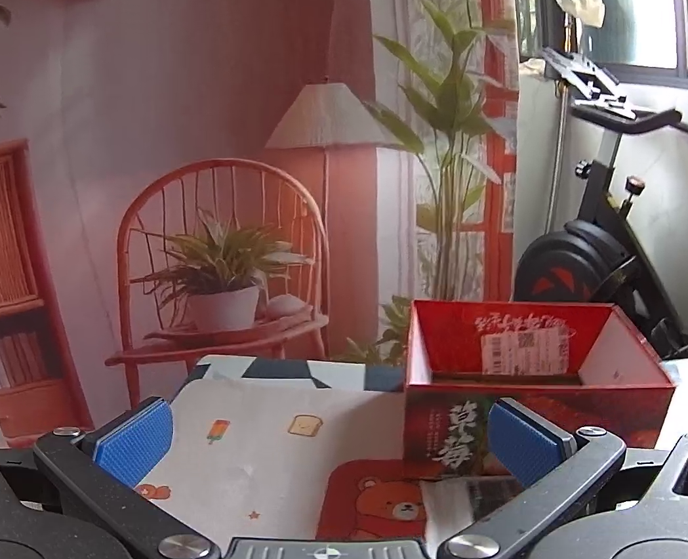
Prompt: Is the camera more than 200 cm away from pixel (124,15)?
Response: no

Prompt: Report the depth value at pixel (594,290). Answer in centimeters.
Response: 123.7 cm

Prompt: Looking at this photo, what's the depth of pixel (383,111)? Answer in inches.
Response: 37.1 in

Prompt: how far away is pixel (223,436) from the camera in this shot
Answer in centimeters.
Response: 60.7 cm

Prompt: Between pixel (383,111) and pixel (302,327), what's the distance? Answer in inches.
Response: 18.7 in

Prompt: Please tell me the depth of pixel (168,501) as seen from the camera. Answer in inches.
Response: 19.4 in

